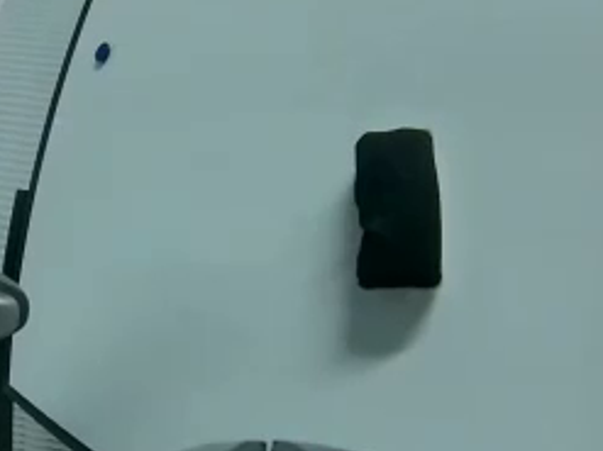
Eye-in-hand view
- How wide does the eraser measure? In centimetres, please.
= 5.4
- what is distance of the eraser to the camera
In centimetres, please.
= 22.5
